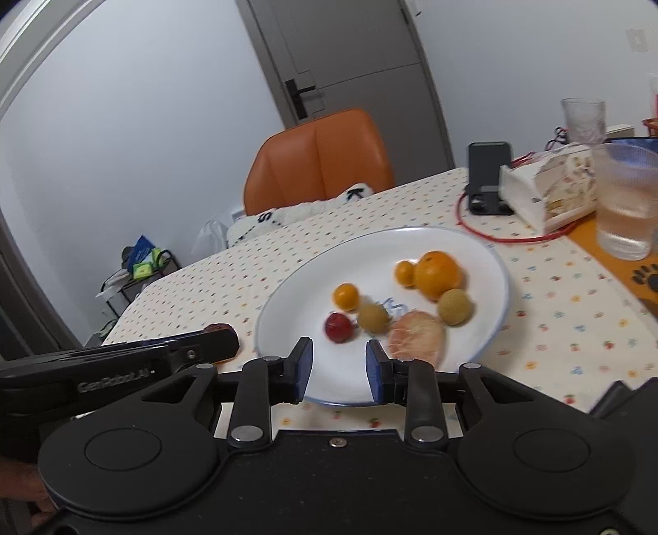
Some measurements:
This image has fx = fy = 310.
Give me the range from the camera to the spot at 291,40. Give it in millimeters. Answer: 1280
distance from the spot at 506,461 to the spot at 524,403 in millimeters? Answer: 23
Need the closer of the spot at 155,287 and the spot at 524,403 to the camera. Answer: spot at 524,403
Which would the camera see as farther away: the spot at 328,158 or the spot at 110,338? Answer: spot at 328,158
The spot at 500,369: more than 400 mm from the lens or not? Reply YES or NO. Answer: NO
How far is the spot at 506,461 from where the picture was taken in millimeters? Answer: 43
